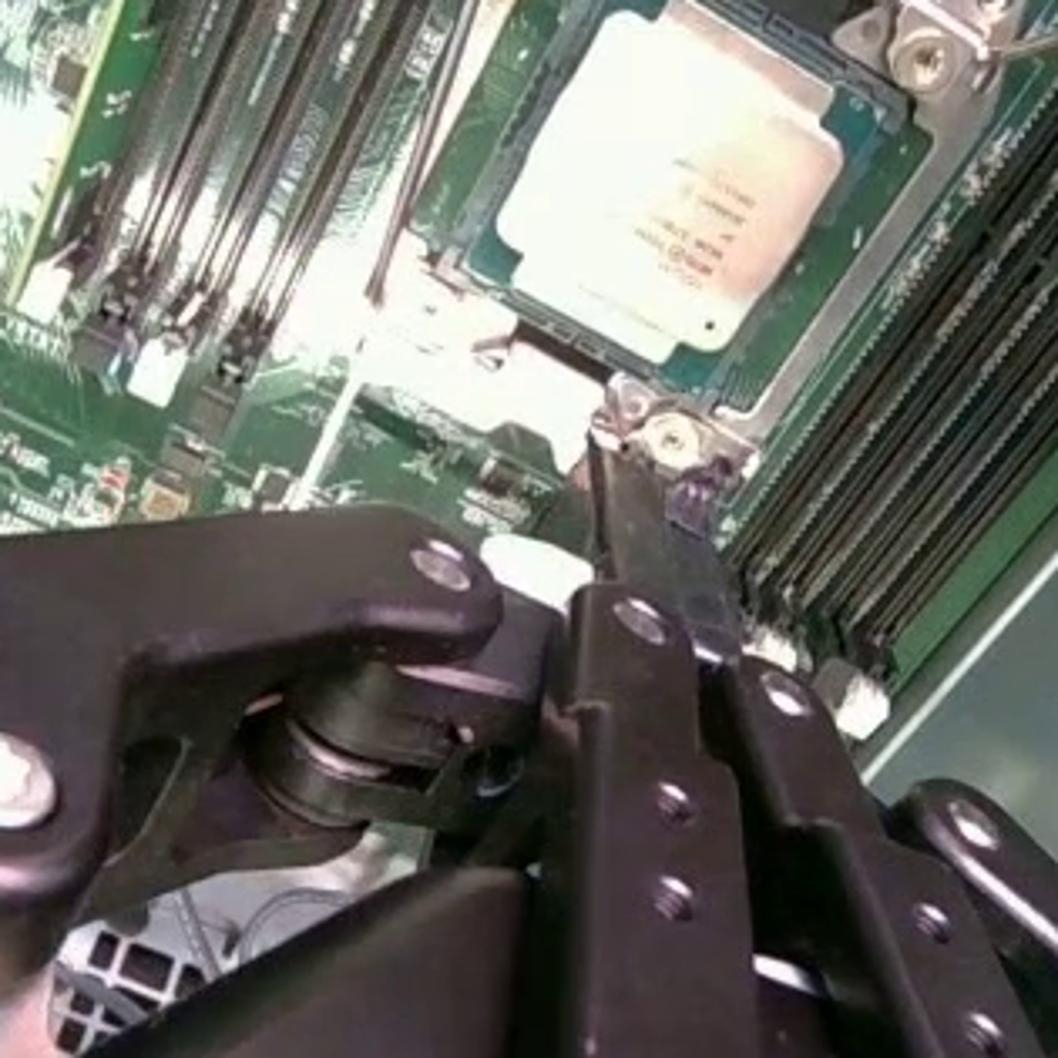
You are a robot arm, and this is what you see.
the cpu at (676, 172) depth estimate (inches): 7.9
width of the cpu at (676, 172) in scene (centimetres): 4.3
